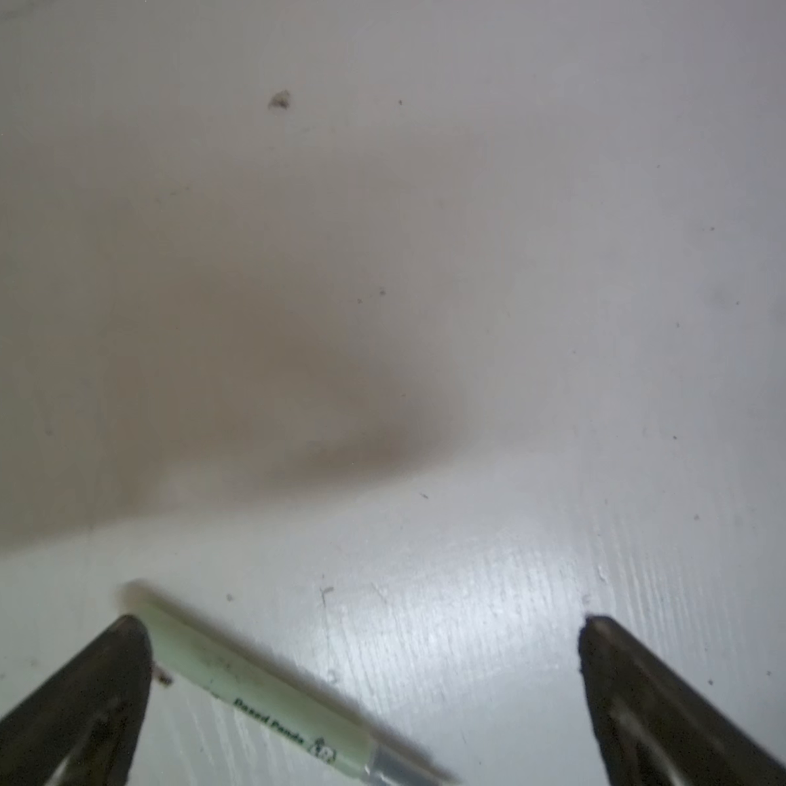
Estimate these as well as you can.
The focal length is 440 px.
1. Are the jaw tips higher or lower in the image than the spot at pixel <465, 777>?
Higher
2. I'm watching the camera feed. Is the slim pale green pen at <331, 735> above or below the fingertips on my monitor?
Below
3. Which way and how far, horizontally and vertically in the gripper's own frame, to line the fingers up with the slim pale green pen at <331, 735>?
Left 0.011 m; down 0.065 m
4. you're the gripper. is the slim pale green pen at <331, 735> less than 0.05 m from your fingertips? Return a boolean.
False
